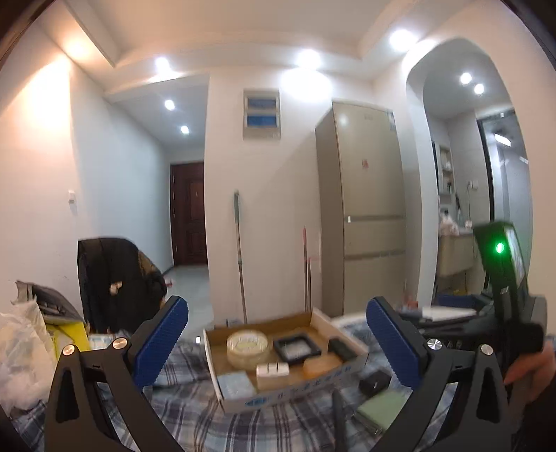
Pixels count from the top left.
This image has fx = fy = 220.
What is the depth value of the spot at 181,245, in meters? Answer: 4.148 m
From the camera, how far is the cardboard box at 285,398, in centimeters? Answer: 22.7 cm
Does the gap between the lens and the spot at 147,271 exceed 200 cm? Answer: nope
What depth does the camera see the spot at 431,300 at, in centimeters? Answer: 156.8 cm
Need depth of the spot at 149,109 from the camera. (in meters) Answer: 2.165 m
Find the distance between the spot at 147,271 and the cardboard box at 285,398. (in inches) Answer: 52.9 in
